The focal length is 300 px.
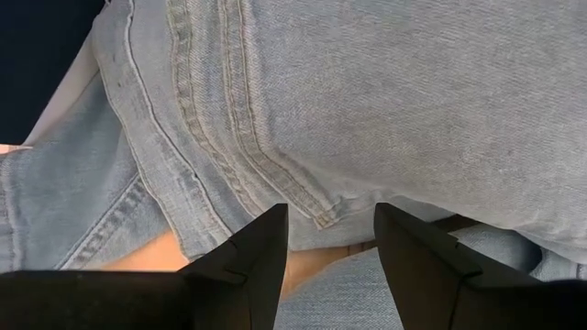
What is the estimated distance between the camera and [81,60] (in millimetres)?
196

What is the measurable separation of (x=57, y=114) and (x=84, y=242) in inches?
3.52

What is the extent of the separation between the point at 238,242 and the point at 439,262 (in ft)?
0.15

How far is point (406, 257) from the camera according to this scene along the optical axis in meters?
0.08

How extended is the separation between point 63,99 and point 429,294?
0.24m

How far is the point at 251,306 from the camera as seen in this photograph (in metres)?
0.06

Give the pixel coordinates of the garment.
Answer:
(276, 110)

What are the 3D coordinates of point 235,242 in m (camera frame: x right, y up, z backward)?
(-0.015, -0.019, -0.074)

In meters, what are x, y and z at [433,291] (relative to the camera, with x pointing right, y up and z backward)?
(0.030, -0.027, -0.064)

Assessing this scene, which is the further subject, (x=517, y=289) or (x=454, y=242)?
(x=454, y=242)

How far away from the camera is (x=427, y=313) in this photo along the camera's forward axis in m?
0.07

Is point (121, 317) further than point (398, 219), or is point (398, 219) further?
point (398, 219)

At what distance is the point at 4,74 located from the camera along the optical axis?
0.531ft

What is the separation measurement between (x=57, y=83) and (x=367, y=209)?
0.687 ft

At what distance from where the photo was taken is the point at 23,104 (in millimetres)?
178

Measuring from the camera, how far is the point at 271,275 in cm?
8.1

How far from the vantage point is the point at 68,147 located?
8.02 inches
